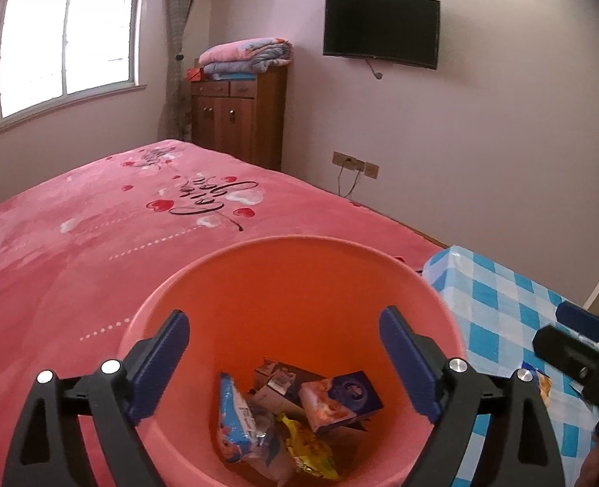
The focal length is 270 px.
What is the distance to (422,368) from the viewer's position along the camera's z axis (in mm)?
75

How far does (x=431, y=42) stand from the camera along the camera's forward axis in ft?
3.070

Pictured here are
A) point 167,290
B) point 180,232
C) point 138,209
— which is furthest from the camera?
point 138,209

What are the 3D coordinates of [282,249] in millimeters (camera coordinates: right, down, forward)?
(-15, 5, 234)

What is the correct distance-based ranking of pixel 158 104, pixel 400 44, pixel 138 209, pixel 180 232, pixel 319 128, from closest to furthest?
pixel 180 232 < pixel 138 209 < pixel 400 44 < pixel 319 128 < pixel 158 104

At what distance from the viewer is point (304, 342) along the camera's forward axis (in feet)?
0.873

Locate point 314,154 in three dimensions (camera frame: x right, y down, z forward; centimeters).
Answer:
(11.5, -64.9, 185.8)

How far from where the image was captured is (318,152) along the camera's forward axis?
1.829m

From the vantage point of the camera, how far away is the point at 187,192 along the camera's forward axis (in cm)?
78.4

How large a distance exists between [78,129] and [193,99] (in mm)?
1102

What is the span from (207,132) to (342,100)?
3.955 ft

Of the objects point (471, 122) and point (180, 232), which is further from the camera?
point (471, 122)

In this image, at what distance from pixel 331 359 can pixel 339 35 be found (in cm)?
170.3

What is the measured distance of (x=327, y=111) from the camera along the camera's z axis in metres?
1.633

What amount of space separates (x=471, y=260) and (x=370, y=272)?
34.4 centimetres

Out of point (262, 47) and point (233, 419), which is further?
point (262, 47)

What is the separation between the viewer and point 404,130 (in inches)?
54.19

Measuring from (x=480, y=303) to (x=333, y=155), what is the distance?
62.50 inches

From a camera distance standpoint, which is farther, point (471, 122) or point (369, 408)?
point (471, 122)

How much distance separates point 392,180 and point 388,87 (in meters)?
0.582

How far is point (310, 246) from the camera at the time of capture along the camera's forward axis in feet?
0.779

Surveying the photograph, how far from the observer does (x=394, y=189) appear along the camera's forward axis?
5.198 feet

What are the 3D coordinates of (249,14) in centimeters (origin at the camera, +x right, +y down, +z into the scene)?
(-39.1, -195.1, 158.6)
